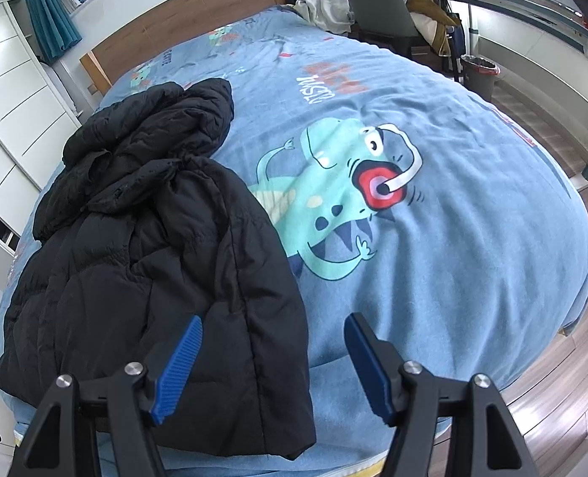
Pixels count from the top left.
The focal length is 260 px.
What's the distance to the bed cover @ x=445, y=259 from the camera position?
It's about 0.197 m away.
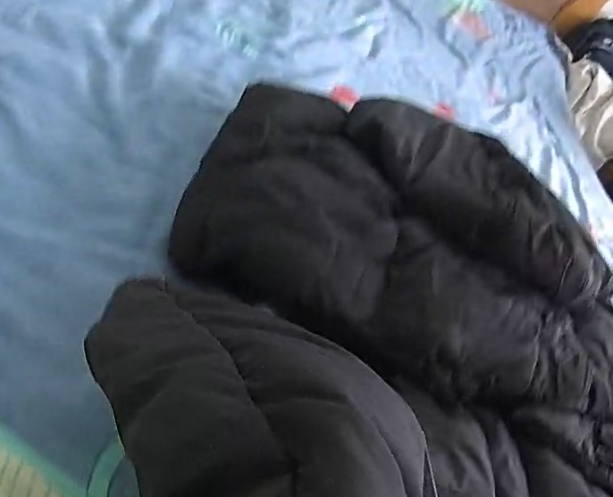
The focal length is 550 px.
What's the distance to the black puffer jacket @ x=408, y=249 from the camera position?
It's about 0.399 m away.
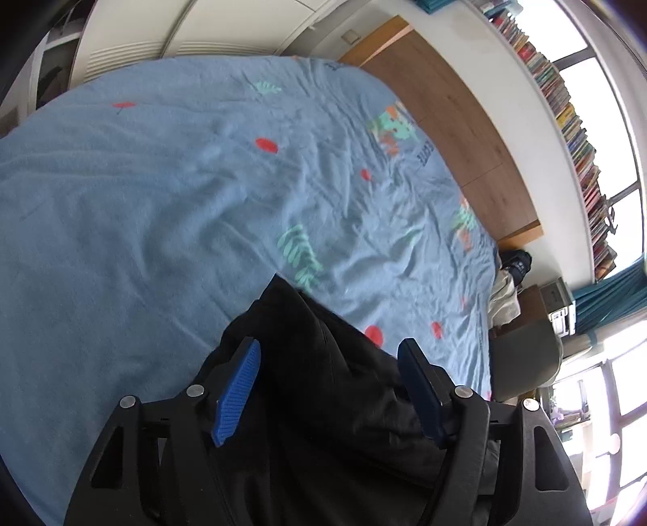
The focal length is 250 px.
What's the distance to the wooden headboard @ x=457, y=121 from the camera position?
It's about 1.021 m away.
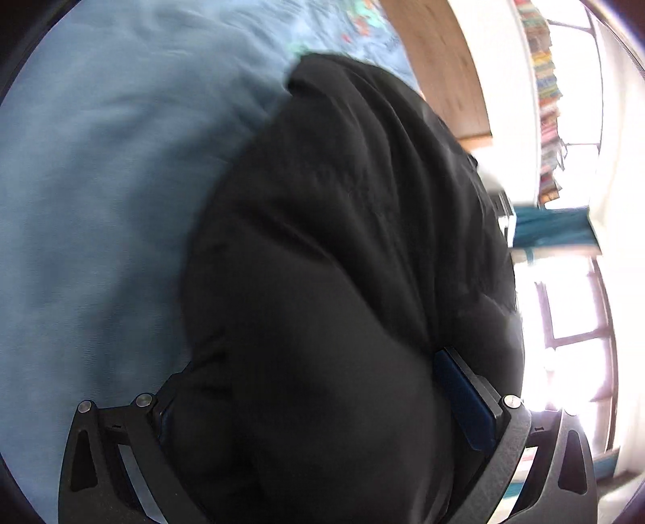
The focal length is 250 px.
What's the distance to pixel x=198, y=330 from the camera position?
It's about 0.086 m away.
